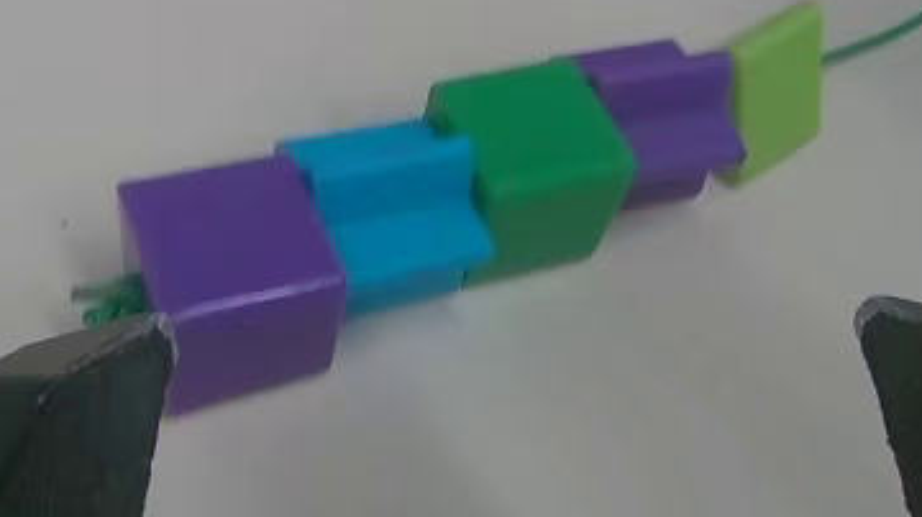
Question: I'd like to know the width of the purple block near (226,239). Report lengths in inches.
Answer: Close to 1 in.

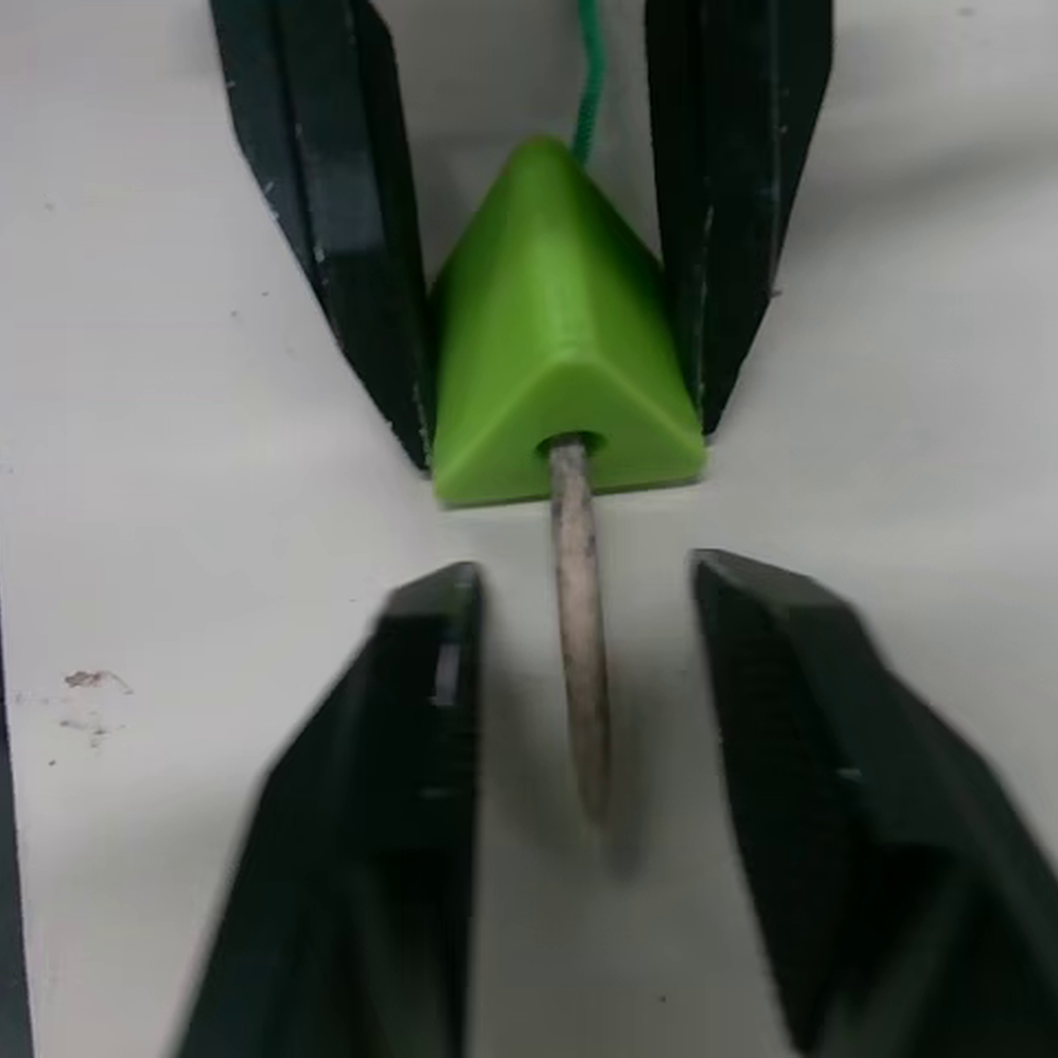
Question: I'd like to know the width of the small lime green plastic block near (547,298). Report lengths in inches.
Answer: Close to 1 in.

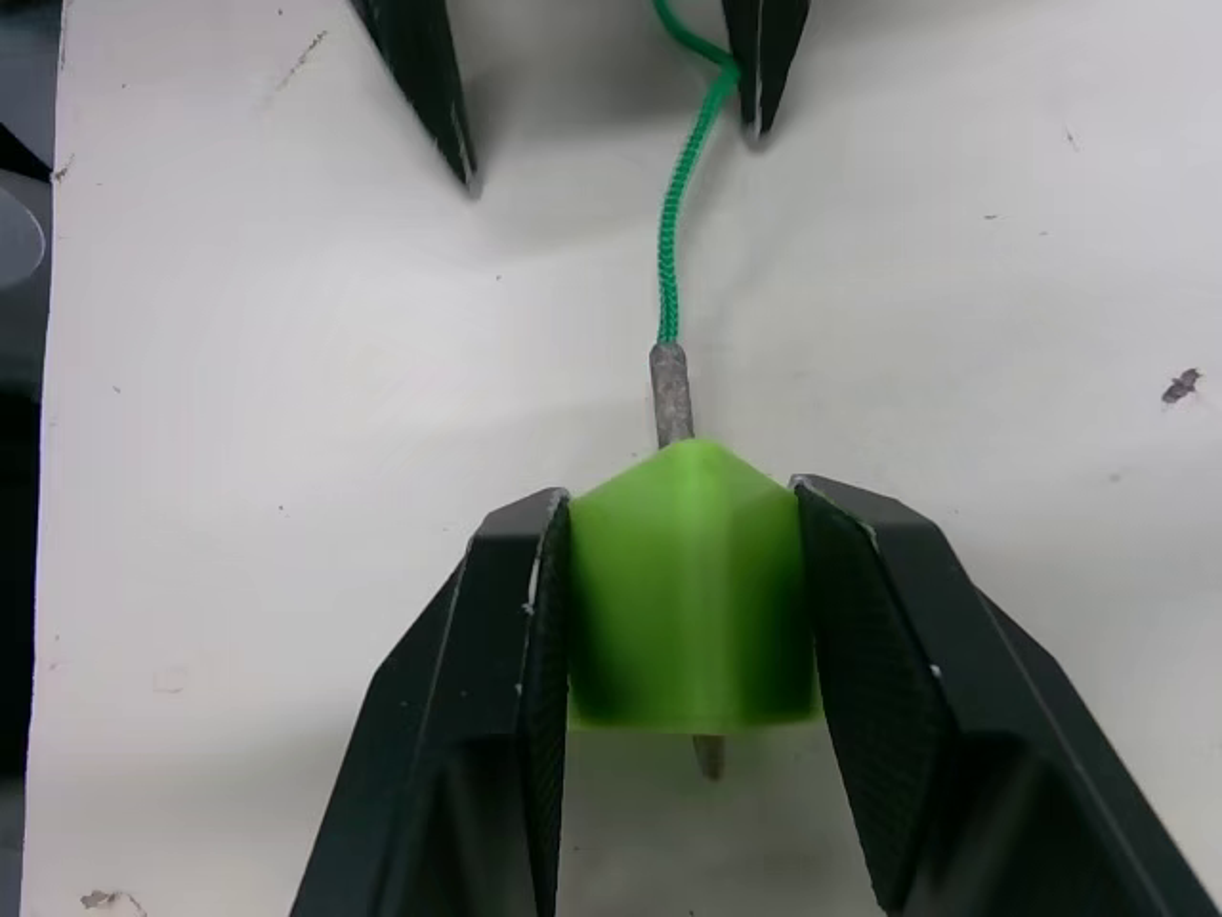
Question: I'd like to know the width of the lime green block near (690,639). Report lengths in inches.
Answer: Close to 1 in.

